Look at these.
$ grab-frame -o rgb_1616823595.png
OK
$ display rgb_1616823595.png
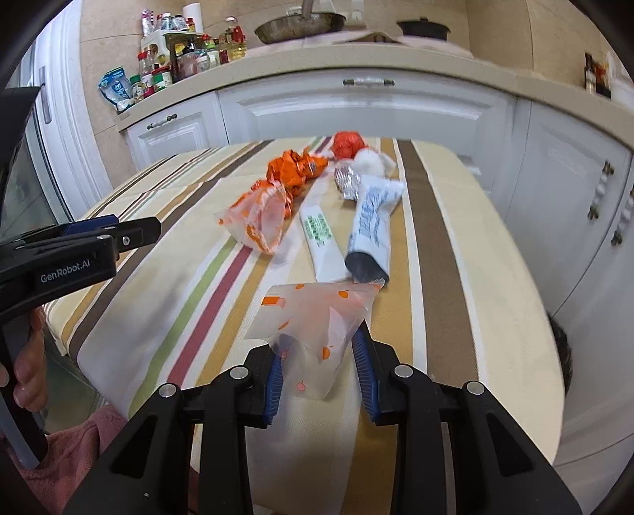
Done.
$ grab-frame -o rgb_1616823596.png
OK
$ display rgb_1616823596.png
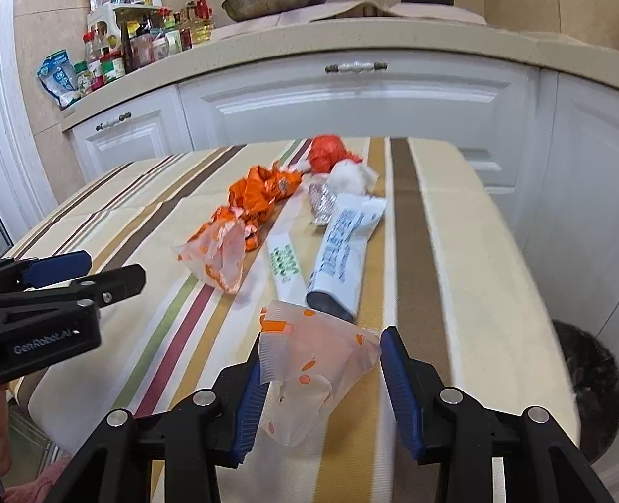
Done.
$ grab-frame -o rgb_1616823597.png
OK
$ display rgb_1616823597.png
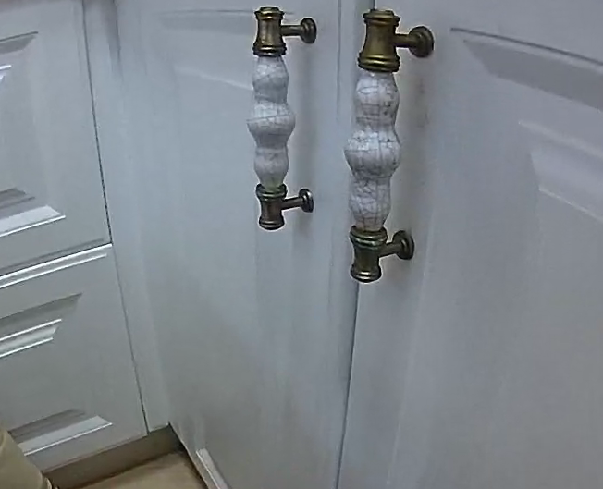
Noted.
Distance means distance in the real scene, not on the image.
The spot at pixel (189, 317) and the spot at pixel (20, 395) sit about 27.2 centimetres from each other.
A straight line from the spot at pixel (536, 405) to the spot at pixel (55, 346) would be 59.7 centimetres long.
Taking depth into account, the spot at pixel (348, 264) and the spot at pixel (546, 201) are 12.9 centimetres apart.
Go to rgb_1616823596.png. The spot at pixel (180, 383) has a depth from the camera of 15.3 centimetres.
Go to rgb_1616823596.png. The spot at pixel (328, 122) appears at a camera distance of 59.1 centimetres.
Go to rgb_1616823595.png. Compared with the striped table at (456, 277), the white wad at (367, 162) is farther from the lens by 8.9 centimetres.
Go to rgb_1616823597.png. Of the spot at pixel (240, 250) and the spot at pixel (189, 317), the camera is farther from the spot at pixel (189, 317).
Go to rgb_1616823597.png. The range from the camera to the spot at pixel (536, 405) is 20.4 centimetres.
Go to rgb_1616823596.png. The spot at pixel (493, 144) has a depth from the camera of 56.5 centimetres.
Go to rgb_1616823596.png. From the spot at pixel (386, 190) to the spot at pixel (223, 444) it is 28.4 centimetres.
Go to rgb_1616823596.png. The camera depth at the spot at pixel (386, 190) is 30.4 centimetres.
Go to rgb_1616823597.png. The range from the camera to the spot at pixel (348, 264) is 29.8 centimetres.
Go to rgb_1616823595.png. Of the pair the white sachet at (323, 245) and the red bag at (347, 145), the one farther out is the red bag.
